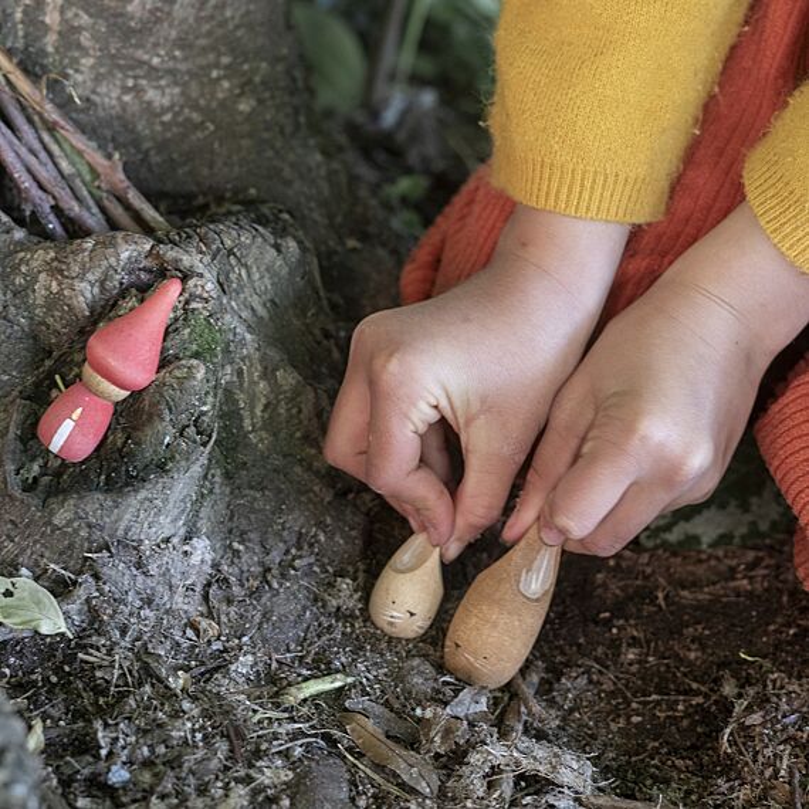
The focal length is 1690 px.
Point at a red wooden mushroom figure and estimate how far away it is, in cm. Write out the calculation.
Pixel: (109, 375)
Endpoints: (54, 452), (178, 278)
Size in the image = sqrt((178 - 54)**2 + (452 - 278)**2) = 214 px
True size ~ 7.7 cm
Distance from the camera = focal length * true size / size in the image = 1690 * 7.7 / 214 = 60.8 cm
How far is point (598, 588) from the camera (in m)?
0.741
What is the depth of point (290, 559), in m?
0.687
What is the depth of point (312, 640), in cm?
66.3
